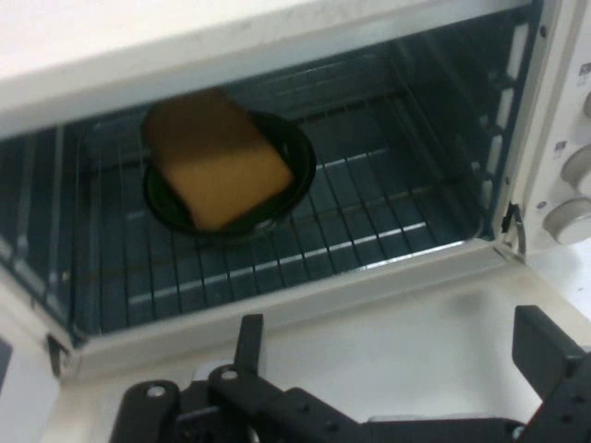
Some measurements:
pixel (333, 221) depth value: 54.4 cm
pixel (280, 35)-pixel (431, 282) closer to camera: pixel (280, 35)
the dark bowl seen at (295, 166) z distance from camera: 53.1 cm
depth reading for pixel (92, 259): 53.4 cm
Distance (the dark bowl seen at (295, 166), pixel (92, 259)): 21.3 cm
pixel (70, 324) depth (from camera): 47.4 cm
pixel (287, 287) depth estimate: 50.7 cm
